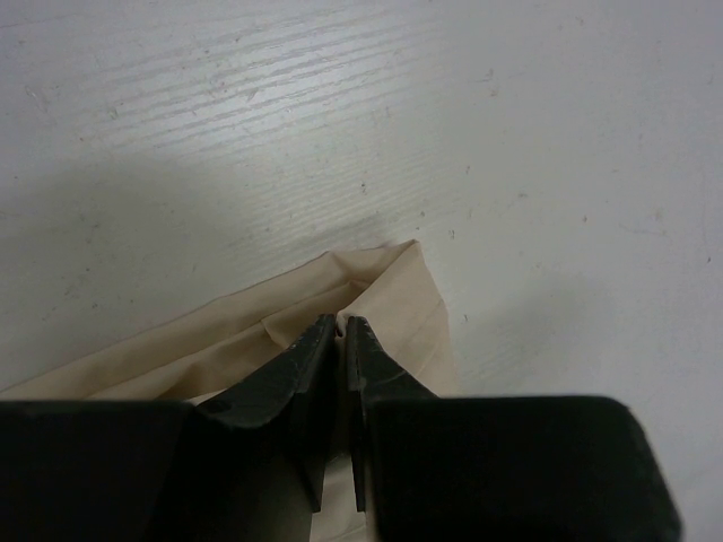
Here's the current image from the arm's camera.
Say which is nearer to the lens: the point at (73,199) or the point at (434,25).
point at (73,199)

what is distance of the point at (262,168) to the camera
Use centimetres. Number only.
16.6

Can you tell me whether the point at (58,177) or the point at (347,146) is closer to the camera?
point at (58,177)

